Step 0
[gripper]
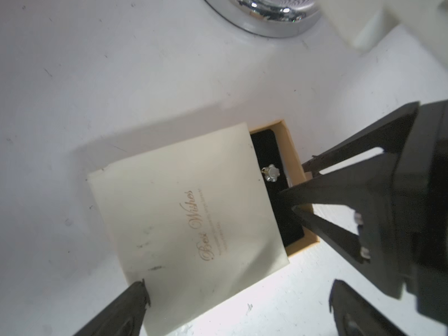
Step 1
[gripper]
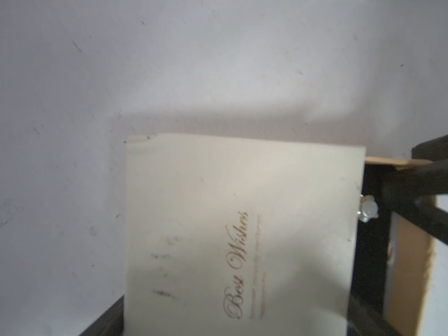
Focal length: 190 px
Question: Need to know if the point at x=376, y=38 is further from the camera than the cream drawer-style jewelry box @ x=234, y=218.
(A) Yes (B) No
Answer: (A)

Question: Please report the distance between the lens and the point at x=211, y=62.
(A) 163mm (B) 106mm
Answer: (B)

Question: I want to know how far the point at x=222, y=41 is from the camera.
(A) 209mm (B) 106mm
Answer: (B)

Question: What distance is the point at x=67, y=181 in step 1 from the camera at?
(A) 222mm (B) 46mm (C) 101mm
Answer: (C)

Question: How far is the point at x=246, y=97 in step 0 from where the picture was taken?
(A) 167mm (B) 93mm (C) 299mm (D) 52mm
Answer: (A)

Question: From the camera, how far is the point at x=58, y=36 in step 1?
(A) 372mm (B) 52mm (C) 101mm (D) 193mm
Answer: (C)

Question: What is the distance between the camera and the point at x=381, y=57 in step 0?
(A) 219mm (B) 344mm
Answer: (A)

